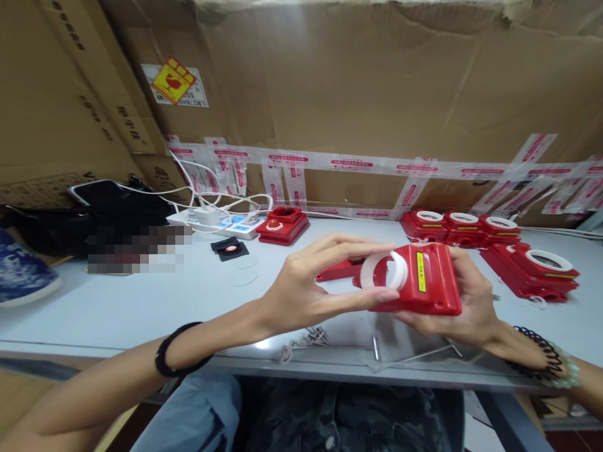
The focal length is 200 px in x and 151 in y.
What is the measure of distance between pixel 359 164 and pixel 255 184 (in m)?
0.253

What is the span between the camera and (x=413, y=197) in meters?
0.426

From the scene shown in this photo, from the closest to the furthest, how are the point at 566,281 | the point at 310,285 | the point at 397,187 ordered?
the point at 310,285 < the point at 566,281 < the point at 397,187

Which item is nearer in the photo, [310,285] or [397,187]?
[310,285]

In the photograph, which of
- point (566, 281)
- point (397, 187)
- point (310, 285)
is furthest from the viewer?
point (397, 187)

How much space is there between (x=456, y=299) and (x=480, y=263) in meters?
0.325

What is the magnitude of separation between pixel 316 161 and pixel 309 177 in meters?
0.048

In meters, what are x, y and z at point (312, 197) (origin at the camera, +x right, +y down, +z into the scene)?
(0.028, -0.093, 0.493)

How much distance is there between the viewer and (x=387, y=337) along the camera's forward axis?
0.750ft

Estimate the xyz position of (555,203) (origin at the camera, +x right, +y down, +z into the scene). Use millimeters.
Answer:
(583, -69, 365)

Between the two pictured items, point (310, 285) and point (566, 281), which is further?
point (566, 281)

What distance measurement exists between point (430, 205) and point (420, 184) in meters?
0.108

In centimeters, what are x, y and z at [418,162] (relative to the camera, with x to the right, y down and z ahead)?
(23.1, -16.7, 35.7)

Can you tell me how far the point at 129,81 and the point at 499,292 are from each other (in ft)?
2.509

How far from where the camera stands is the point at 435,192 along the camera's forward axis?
0.405 metres

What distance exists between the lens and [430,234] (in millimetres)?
385

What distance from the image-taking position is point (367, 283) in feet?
0.579

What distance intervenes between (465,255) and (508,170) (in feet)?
1.212

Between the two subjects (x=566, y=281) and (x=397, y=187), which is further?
(x=397, y=187)

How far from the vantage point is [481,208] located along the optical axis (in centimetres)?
42.0

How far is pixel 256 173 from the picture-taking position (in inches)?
18.61

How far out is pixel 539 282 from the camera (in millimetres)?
242

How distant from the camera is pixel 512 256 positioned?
11.08 inches
